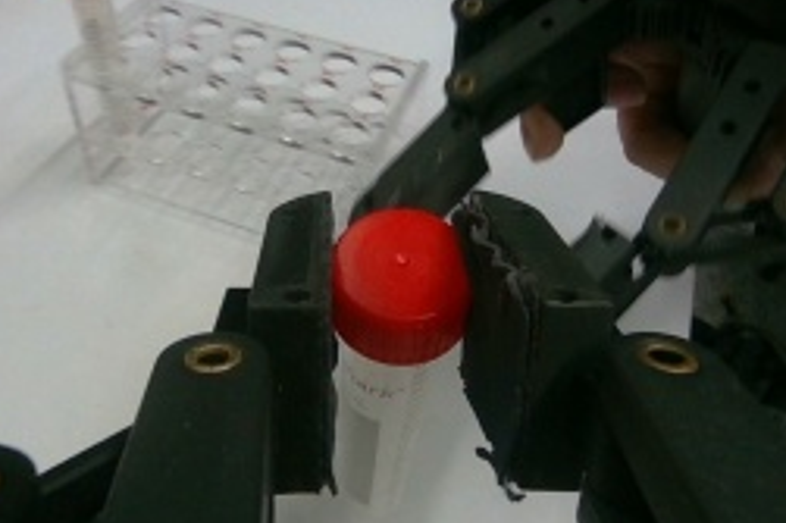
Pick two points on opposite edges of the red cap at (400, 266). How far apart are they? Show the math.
Actual size ≈ 2.0 cm
Endpoints: (400, 211), (400, 364)
Apparent size = 364 - 211 = 153 px
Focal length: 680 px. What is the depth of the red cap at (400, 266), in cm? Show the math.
Distance from the camera = focal length · actual size / apparent size = 680 · 2.0 / 153 = 8.9 cm
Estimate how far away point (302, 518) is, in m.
0.248
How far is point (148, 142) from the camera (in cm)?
32.4
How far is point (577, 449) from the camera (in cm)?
7.5
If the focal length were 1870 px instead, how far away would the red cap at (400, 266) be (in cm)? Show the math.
Distance from the camera = focal length · actual size / apparent size = 1870 · 2.0 / 153 = 24.4 cm
